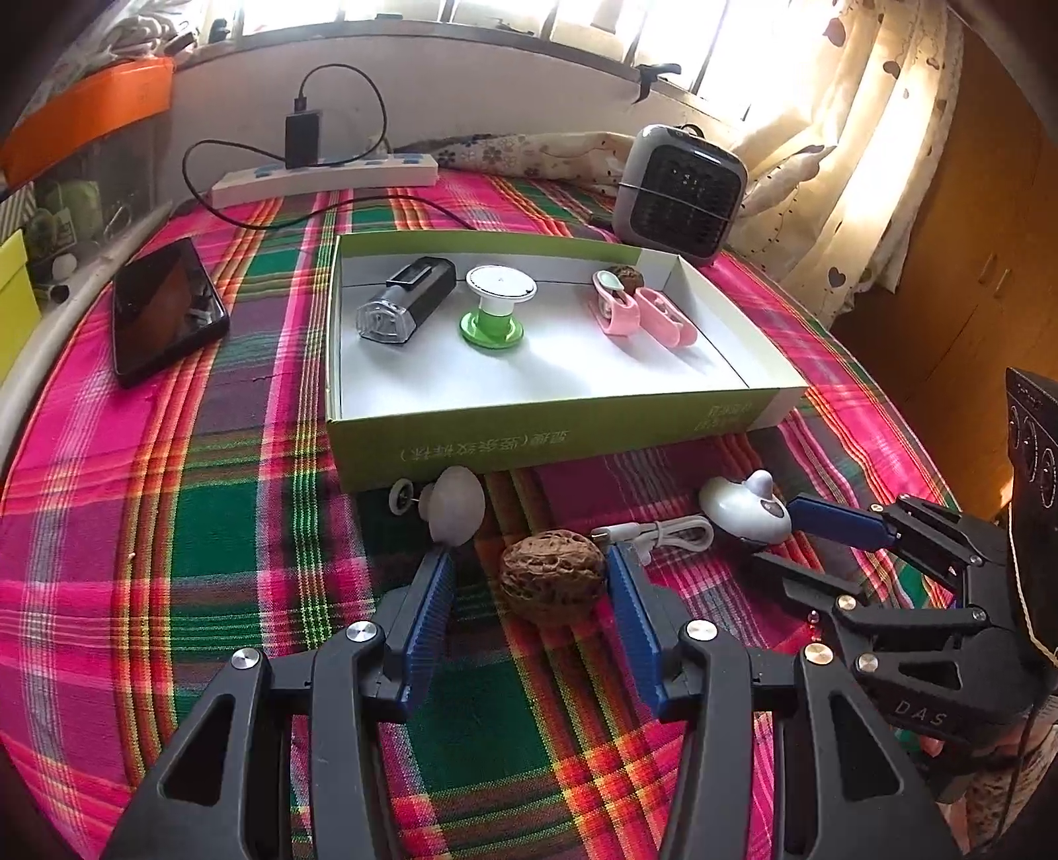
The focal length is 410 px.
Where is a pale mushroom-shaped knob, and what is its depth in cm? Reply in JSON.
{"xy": [455, 506], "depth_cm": 11.9}
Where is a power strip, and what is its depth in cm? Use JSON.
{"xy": [325, 178], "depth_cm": 31.7}
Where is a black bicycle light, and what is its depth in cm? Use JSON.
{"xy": [405, 299], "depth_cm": 17.7}
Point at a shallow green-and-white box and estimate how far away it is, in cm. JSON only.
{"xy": [569, 436], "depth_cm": 15.0}
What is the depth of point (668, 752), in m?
0.099
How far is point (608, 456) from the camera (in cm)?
17.2
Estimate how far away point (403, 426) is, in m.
0.116
